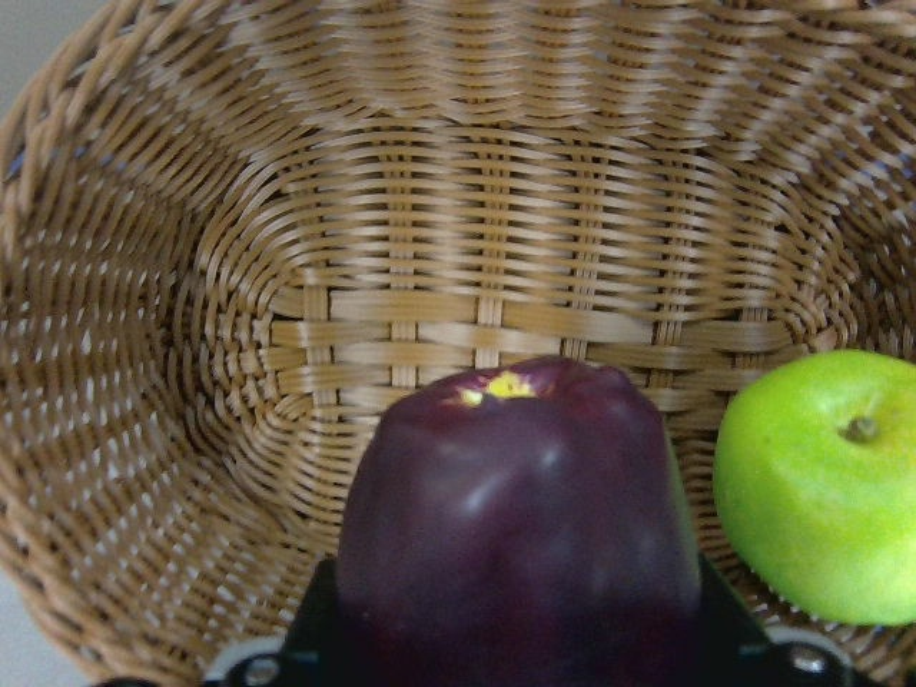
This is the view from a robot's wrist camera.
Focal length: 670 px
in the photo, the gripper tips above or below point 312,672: above
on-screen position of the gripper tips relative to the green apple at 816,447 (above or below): below
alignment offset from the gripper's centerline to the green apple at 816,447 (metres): right 0.093 / up 0.023
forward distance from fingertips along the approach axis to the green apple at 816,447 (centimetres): 3.9
